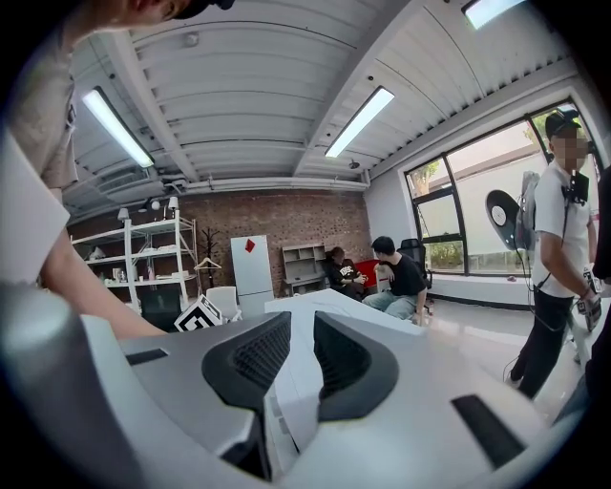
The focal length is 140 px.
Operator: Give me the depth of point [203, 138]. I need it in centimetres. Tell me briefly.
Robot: Point [203, 138] is at a depth of 155cm.
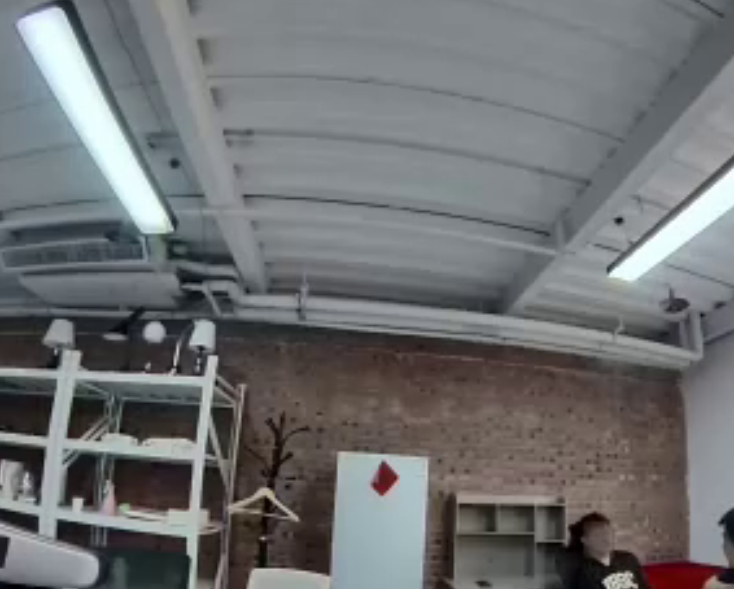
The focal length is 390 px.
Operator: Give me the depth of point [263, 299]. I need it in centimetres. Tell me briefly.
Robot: Point [263, 299] is at a depth of 284cm.
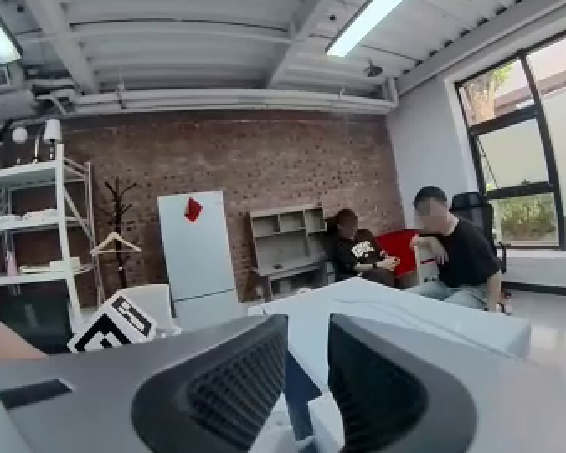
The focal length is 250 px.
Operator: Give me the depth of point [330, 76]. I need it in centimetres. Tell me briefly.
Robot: Point [330, 76] is at a depth of 292cm.
